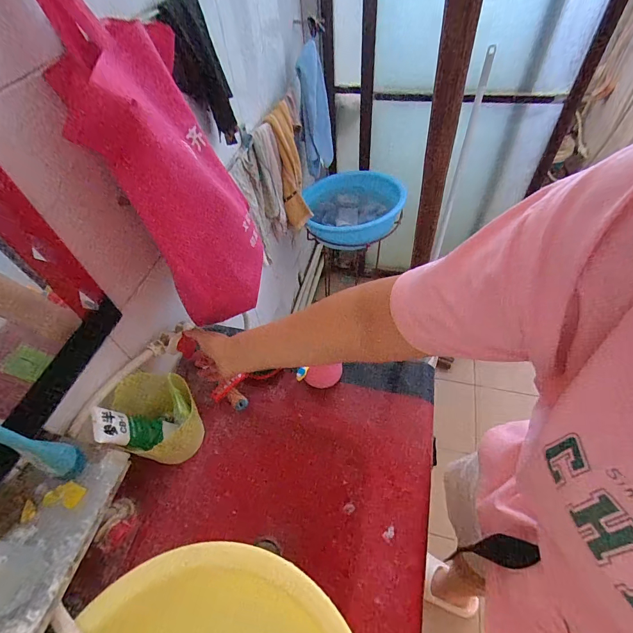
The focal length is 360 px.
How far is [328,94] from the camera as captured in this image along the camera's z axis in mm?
1154

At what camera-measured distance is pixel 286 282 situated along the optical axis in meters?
1.503

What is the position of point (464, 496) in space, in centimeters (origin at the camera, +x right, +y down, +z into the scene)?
(27.0, 32.7, 65.3)

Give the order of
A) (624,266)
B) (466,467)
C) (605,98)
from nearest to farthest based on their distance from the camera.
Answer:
(624,266) < (466,467) < (605,98)

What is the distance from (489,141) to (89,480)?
140.4 cm

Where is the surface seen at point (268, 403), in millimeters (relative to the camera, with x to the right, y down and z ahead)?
(-91, 163, 674)

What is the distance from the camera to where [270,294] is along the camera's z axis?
4.883 feet

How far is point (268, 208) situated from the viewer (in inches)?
39.00

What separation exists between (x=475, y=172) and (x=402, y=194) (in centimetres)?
35.9

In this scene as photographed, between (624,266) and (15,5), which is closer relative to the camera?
(624,266)

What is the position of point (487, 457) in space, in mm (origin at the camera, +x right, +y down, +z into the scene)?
(236, 195, 494)

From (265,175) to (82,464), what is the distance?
758 millimetres

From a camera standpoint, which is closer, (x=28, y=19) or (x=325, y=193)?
(x=28, y=19)

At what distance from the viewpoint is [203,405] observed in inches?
26.26

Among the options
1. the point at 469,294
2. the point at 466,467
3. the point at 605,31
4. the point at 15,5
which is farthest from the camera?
the point at 605,31

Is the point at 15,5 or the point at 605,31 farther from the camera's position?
the point at 605,31

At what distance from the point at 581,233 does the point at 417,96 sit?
3.940 ft

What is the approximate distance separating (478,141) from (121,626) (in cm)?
146.0

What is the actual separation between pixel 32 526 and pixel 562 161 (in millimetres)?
2643

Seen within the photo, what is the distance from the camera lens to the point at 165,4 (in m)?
0.521

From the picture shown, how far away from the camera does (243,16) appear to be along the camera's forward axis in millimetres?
1036

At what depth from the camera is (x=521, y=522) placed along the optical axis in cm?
39.1

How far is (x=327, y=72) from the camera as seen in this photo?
1.198 m
